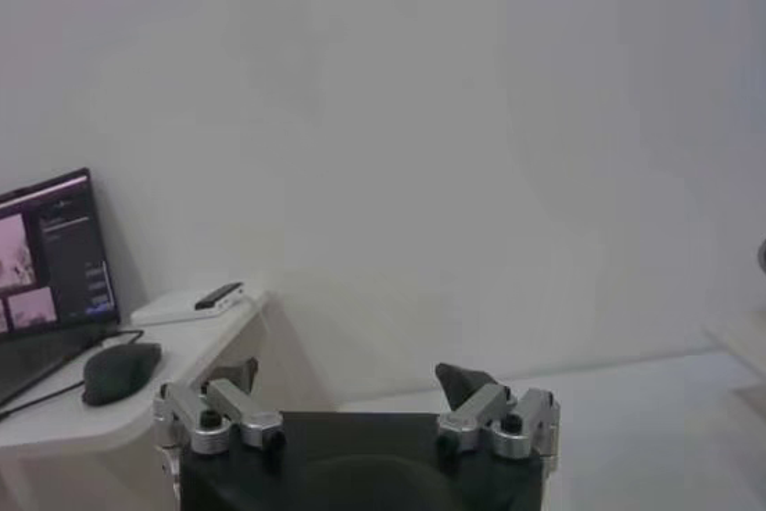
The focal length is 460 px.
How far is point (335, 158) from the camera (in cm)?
61.8
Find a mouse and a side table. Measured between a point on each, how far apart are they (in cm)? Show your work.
Mouse: pixel (120, 372), depth ≈ 44.2 cm
Side table: pixel (52, 415), depth ≈ 44.3 cm
Gap in the image plane ≈ 8.0 cm
Depth gap = 44.3 - 44.2 = 0.1 cm
Total distance = √(gap in the image plane² + depth gap²) = √(8.0² + 0.1²) = 8.0 cm
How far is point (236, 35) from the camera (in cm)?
60.8
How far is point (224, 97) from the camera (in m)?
0.633
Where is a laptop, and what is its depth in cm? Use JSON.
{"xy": [18, 263], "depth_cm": 75.6}
